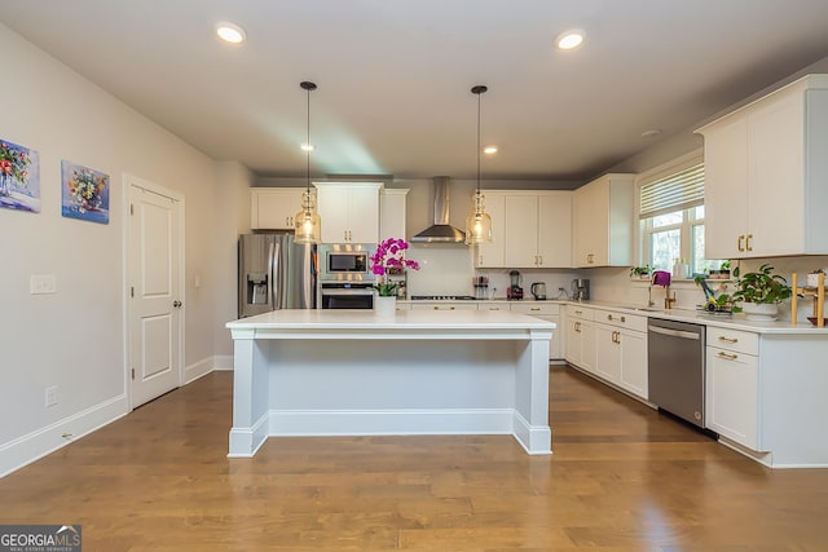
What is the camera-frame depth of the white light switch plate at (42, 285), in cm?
250.5
